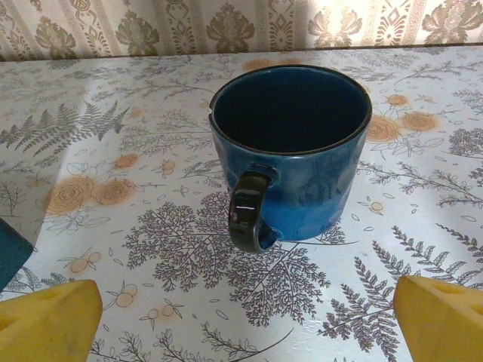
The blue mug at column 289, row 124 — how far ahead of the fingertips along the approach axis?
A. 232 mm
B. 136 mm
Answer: B. 136 mm
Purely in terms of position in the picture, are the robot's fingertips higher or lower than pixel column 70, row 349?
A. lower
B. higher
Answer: B. higher
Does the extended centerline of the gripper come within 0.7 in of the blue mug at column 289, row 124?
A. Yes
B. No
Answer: B. No
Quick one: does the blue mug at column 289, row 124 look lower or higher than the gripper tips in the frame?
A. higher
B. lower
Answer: A. higher
